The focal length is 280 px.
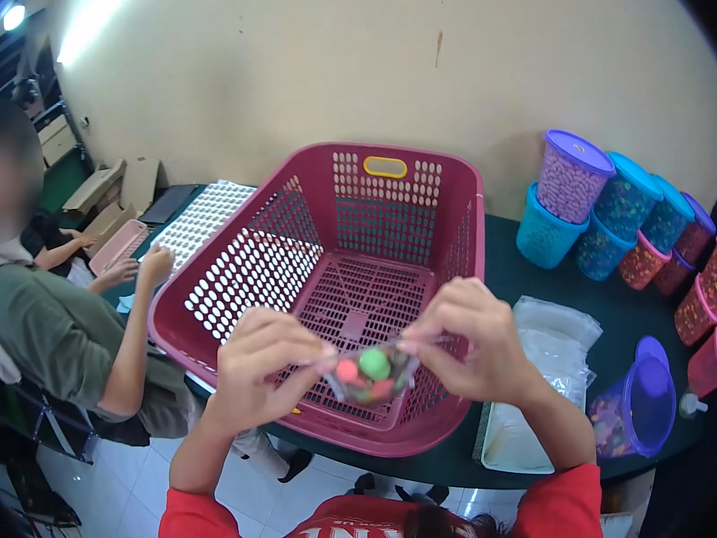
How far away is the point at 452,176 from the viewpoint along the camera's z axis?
1.757 ft

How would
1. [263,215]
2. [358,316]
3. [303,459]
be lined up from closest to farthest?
[263,215] → [358,316] → [303,459]

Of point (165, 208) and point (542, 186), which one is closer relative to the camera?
point (542, 186)

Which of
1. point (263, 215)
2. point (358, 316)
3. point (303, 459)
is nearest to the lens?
point (263, 215)

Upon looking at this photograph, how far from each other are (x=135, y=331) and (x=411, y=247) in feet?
2.121

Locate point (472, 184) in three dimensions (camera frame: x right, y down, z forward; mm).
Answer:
(226, -165, 493)

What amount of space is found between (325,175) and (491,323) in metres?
0.571

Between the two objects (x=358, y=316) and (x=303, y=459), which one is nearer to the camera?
(x=358, y=316)

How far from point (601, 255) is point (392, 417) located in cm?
75.3

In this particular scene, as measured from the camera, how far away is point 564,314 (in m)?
0.448

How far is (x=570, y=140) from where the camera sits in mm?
483

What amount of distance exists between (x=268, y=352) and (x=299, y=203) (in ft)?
1.728

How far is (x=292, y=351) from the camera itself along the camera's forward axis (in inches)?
6.55

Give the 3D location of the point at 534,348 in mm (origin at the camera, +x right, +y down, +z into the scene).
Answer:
(352, 159, 450)

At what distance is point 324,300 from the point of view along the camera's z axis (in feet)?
2.207

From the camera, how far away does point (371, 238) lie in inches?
29.29

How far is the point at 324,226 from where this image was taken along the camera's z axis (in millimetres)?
730

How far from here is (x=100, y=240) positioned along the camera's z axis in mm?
890

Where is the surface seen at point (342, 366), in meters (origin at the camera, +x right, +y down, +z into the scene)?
(-0.012, 0.080, 0.217)

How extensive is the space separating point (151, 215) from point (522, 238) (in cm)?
150.5

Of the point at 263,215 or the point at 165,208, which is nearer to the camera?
the point at 263,215

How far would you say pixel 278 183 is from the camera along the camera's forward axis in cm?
55.4

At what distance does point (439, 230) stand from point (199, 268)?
0.522m
